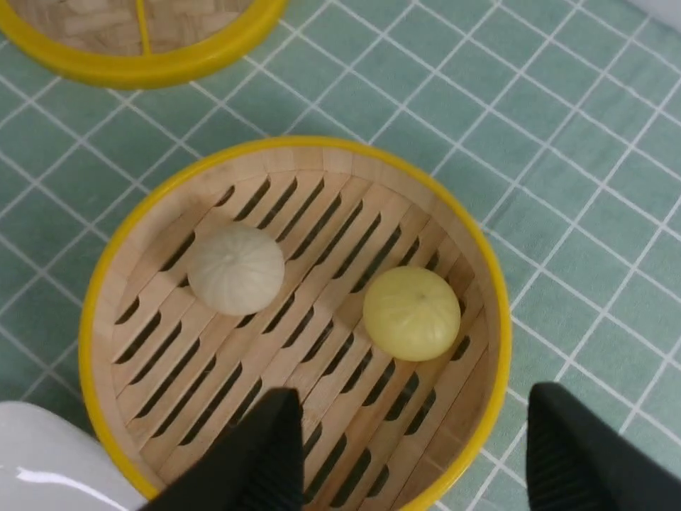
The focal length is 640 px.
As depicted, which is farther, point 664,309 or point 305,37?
point 305,37

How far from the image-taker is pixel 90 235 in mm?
423

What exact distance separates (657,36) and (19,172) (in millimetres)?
462

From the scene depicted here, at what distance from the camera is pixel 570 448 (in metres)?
0.09

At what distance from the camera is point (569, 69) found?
0.47m

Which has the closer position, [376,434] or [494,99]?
[376,434]

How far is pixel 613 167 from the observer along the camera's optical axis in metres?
0.44

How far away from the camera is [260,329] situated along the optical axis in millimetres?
374

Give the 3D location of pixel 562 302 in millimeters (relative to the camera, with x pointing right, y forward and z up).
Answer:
(143, 405, -30)

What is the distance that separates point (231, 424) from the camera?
0.36 metres

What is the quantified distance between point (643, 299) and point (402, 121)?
0.660 ft

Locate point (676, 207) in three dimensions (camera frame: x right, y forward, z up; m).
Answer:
(0.230, 0.428, 0.033)

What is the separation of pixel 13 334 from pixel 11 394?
36 millimetres

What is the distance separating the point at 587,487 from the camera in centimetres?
8.5

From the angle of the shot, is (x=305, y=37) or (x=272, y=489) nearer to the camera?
(x=272, y=489)

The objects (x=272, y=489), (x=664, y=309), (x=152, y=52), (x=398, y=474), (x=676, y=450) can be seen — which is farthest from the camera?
(x=152, y=52)

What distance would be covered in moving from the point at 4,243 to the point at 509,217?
0.32m

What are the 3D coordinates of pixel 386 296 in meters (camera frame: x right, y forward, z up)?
(0.025, 0.344, -0.022)

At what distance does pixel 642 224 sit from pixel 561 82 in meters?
0.12

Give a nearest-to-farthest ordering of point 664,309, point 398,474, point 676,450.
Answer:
point 398,474 → point 676,450 → point 664,309

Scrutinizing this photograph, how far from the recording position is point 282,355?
368 mm

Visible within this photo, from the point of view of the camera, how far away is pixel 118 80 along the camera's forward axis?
44.8cm

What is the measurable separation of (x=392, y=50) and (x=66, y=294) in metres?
0.28
